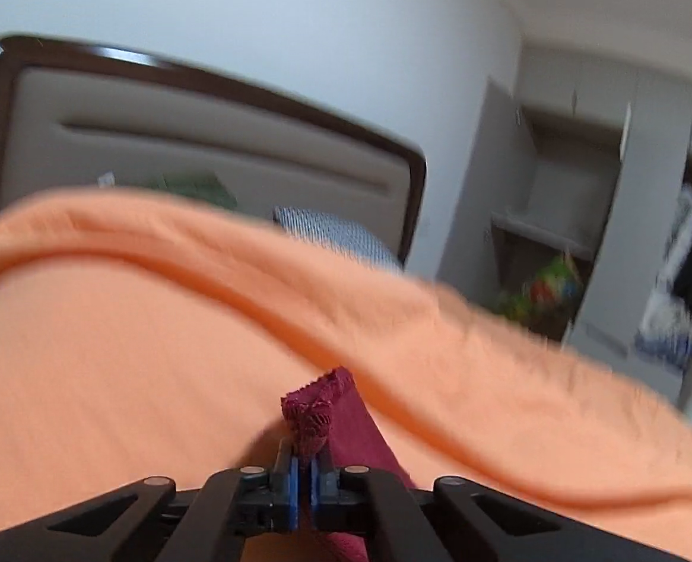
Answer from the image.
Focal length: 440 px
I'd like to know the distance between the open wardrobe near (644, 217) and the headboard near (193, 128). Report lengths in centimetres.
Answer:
239 cm
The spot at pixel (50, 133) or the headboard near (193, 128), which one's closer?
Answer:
the spot at pixel (50, 133)
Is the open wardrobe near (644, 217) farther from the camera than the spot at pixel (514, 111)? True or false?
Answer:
false
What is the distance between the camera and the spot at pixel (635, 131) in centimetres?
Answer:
218 cm
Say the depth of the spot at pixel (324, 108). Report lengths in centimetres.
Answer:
151 cm
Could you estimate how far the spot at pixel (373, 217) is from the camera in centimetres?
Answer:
177 cm
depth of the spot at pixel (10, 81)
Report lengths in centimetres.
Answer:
79 cm
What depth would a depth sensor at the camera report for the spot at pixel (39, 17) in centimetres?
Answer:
91 cm
